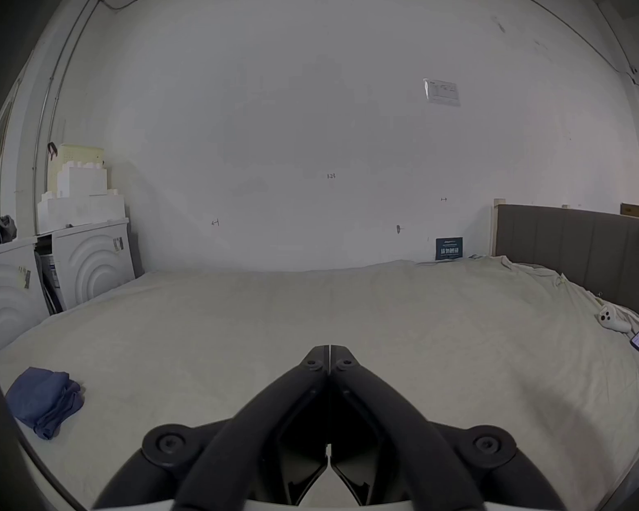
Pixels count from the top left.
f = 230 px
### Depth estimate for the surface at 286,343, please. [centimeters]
51.4 centimetres

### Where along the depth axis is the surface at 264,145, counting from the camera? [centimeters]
108.7 centimetres

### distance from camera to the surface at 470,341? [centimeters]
43.8 centimetres

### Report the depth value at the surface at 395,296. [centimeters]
73.0 centimetres

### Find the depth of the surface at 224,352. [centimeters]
47.4 centimetres

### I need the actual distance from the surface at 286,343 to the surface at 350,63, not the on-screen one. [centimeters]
134.3 centimetres

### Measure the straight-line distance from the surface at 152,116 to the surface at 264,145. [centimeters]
84.4 centimetres

